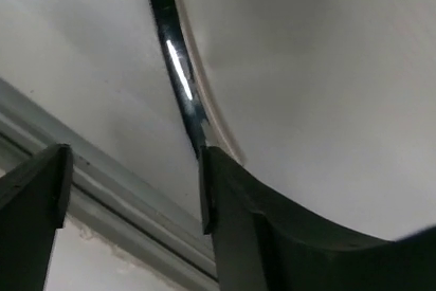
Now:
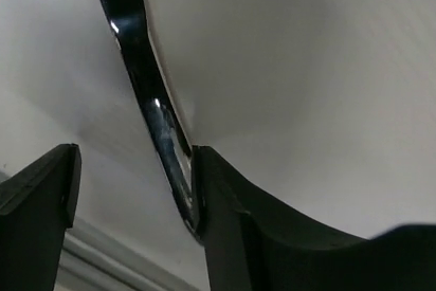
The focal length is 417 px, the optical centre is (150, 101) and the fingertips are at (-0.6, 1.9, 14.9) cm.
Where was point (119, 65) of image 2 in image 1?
out of view
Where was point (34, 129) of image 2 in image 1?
[61, 61]
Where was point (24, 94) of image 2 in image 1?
[57, 26]
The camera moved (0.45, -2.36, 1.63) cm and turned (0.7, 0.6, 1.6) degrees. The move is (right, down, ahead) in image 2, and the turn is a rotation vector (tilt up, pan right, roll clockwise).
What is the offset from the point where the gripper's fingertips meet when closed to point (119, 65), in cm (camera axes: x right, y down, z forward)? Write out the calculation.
Same point in image 1: out of view, so can't triangulate
Depth by eye ≈ 13.7 cm
Right of the camera = (x - centre x) * depth / focal length = (119 - 150) * 13.7 / 417 = -1.0 cm
Down from the camera = (y - centre y) * depth / focal length = (65 - 101) * 13.7 / 417 = -1.2 cm
Offset = (right, down, depth) - fingertips = (-1.0, -1.2, 13.7) - (-0.6, 1.9, 14.9) = (-0.4, -3.1, -1.2) cm
Between the fingers? no
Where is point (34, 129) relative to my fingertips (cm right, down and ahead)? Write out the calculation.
Same point in image 1: (61, 61)
Lens distortion: small
Without the rotation = (61, 61) rotated by (-0.7, -0.6, -1.6) degrees = (56, 69)
Disparity in y = 69 - 129 = -60 px
Pixels from centre = 69 - 101 = -32 px
Depth = (focal length * move down - pixels from centre * move ahead) / disparity = (417 * (-2.36) - (-32) * 1.63) / (-60) = (-984.12 - (-52.16)) / (-60) = -931.96 / (-60) = 15.5 cm
Right of the camera = (x - centre x) * depth / focal length = (34 - 150) * 15.5 / 417 = -4.3 cm
Down from the camera = (y - centre y) * depth / focal length = (129 - 101) * 15.5 / 417 = 1.0 cm
Offset = (right, down, depth) - fingertips = (-4.3, 1.0, 15.5) - (-0.6, 1.9, 14.9) = (-3.7, -0.9, 0.6) cm
Between the fingers? maybe
